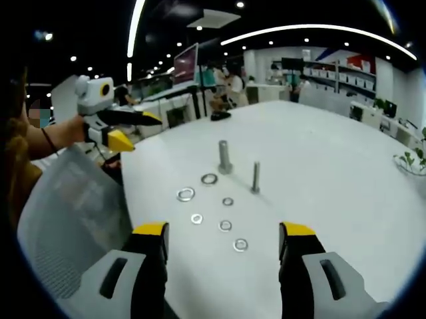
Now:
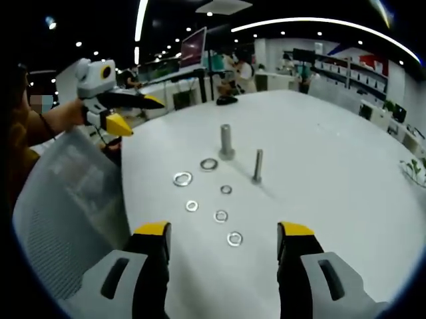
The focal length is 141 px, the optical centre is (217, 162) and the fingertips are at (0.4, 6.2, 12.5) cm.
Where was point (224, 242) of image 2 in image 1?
[230, 248]
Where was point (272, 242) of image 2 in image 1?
[274, 245]
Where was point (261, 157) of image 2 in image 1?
[258, 169]
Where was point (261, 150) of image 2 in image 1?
[259, 162]
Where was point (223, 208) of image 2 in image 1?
[227, 218]
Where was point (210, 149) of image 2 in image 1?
[209, 165]
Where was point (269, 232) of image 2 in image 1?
[271, 237]
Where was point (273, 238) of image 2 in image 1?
[274, 241]
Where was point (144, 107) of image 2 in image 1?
[143, 124]
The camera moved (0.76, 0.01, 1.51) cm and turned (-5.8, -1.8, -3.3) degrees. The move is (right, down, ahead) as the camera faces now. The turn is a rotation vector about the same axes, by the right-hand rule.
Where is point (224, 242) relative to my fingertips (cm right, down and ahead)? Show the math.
In image 1: (230, 248)
Lens distortion: too large to triangulate
Depth by eye ≈ 14.8 cm
Right of the camera ≈ 0.8 cm
Down from the camera ≈ 9.5 cm
Offset = (right, down, depth) - fingertips = (0.8, 9.5, 14.8) - (0.4, 6.2, 12.5) = (0.4, 3.3, 2.3) cm
If I closed now, would that point be between the fingertips? no
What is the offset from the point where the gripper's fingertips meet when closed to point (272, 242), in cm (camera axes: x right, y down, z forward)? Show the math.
In image 1: (274, 245)
Lens distortion: too large to triangulate
Depth by eye ≈ 13.9 cm
Right of the camera ≈ 6.5 cm
Down from the camera ≈ 9.6 cm
Offset = (right, down, depth) - fingertips = (6.5, 9.6, 13.9) - (0.4, 6.2, 12.5) = (6.1, 3.4, 1.4) cm
If I closed now, would that point be between the fingertips? no
